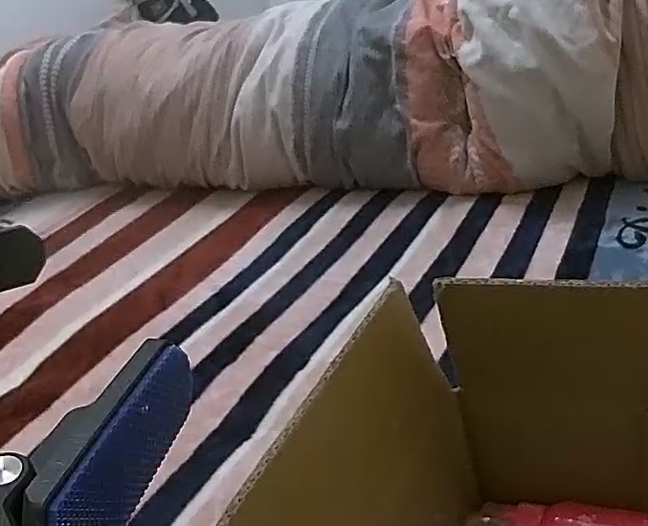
Does pixel (429,164) fall at a range of less than 340mm from the camera?
(A) Yes
(B) No
=> B
Distance between pixel (220,312) and pixel (429,164) please
(A) 301mm
(B) 490mm
=> A
depth of pixel (111,492)
(A) 87mm
(B) 51mm
(C) 149mm
=> A
between pixel (92,114) and pixel (45,373) which is further from camera
(A) pixel (45,373)
(B) pixel (92,114)
=> B
